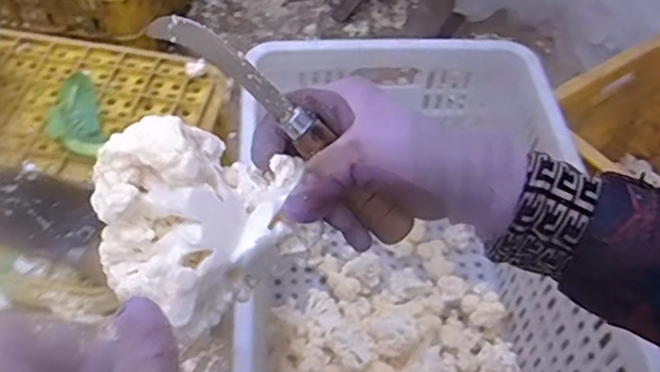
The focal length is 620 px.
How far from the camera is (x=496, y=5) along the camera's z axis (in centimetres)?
117.0

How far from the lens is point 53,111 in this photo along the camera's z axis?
657 millimetres

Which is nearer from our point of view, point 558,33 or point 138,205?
point 138,205

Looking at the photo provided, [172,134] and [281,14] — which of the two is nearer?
[172,134]

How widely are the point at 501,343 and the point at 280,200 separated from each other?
23.22 inches

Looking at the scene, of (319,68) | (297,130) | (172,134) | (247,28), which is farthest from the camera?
(247,28)

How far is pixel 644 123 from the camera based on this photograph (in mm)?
1062

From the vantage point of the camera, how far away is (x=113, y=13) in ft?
3.428

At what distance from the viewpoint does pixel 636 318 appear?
0.343 metres

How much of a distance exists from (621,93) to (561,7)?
45.2cm

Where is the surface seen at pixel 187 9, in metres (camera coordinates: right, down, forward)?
(-0.308, -0.382, 1.346)

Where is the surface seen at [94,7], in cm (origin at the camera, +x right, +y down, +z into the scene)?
(-39.8, -30.0, 104.8)

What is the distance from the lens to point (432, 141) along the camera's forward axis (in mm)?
325

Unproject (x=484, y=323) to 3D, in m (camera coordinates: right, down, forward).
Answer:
(0.205, 0.182, 0.827)

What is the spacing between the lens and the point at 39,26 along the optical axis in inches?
42.83

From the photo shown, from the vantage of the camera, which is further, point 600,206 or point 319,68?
point 319,68

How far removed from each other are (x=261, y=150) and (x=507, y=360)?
0.585 metres

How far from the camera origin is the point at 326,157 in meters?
0.325

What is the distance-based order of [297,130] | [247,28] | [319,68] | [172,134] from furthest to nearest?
[247,28]
[319,68]
[297,130]
[172,134]

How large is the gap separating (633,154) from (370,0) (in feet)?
2.077

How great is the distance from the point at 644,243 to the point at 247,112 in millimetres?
474

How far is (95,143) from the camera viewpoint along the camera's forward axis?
0.635 m
